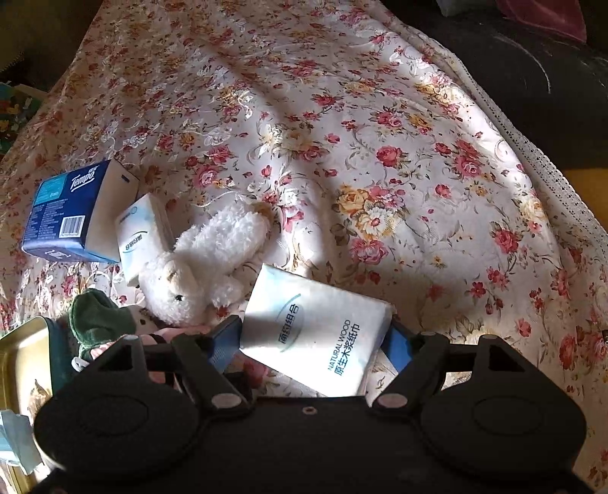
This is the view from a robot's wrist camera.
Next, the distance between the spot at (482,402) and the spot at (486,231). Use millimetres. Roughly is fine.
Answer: 168 mm
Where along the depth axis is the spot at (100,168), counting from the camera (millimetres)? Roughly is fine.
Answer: 207 mm
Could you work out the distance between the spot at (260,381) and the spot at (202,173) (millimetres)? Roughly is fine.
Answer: 196 mm
